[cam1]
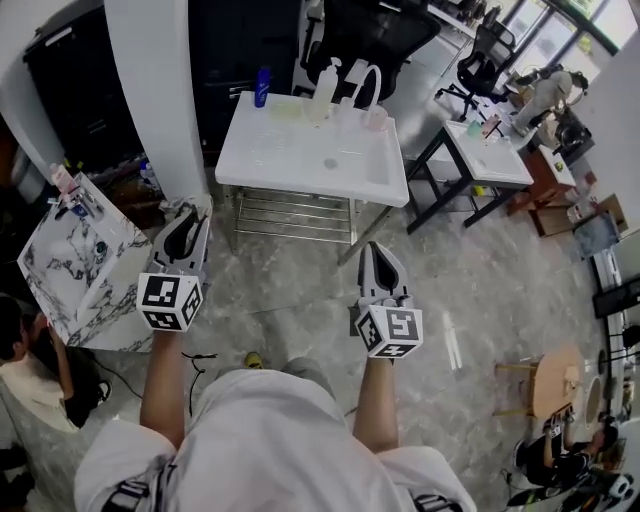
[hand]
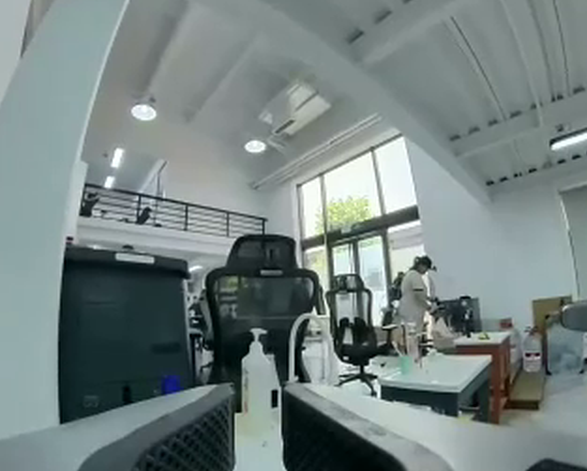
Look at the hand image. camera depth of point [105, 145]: 5.4 m.
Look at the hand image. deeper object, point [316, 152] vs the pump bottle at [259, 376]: Point [316, 152].
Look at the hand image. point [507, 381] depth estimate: 2.4 m.
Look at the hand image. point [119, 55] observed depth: 4.5 m.
